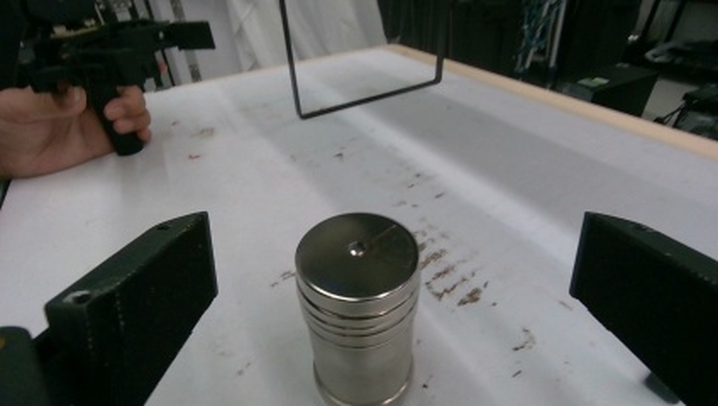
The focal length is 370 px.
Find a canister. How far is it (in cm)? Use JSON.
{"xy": [358, 308], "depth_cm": 10.4}
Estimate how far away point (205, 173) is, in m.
0.320
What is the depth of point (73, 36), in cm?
28.2
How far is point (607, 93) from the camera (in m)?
1.377
